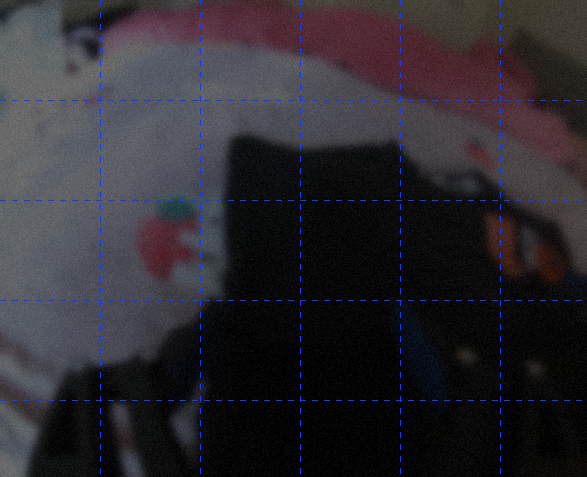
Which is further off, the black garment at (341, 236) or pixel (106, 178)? Pixel (106, 178)
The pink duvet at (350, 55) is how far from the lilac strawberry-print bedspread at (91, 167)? 476 mm
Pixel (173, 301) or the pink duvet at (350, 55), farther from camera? The pink duvet at (350, 55)
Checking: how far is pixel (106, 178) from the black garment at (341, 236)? 201 mm
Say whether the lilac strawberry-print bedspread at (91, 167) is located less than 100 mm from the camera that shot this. No
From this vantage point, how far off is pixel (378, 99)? 357 mm
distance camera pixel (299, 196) 168 mm
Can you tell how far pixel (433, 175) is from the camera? 244 mm
